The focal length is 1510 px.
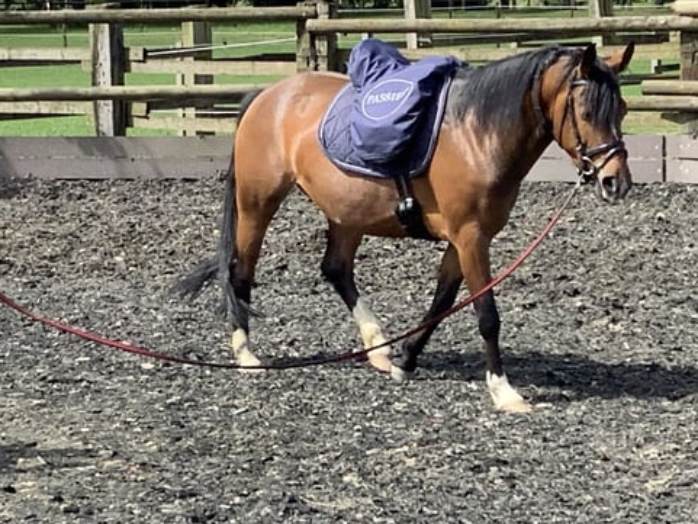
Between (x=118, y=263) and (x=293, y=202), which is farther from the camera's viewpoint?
(x=293, y=202)

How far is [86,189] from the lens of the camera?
12.6m

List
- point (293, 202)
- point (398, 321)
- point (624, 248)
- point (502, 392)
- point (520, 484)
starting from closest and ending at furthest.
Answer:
point (520, 484) → point (502, 392) → point (398, 321) → point (624, 248) → point (293, 202)

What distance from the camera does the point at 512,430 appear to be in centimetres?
643

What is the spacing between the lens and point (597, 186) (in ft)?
21.4

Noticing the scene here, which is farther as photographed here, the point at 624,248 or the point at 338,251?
the point at 624,248

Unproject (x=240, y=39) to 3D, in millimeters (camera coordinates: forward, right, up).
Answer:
(35376, -2548, 5192)

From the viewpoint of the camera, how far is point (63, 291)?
31.0 ft

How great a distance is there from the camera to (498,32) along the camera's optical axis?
44.7 ft

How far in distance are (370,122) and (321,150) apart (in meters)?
0.45

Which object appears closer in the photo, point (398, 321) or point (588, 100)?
point (588, 100)

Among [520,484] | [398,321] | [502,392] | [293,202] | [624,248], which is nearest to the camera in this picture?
[520,484]

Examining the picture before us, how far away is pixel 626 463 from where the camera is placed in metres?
5.93

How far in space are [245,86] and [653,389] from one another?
6.85m

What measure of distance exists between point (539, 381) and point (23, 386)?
2480 mm

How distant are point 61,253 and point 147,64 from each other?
17.8 feet

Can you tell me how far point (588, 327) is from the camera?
27.6 ft

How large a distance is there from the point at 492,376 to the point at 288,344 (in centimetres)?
157

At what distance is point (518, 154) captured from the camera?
22.2 feet

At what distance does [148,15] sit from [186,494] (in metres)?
8.61

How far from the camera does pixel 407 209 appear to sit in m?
7.05

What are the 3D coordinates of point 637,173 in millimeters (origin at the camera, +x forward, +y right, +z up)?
(12213, 2308, 706)

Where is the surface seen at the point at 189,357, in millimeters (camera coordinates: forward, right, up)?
(7768, -825, -495)
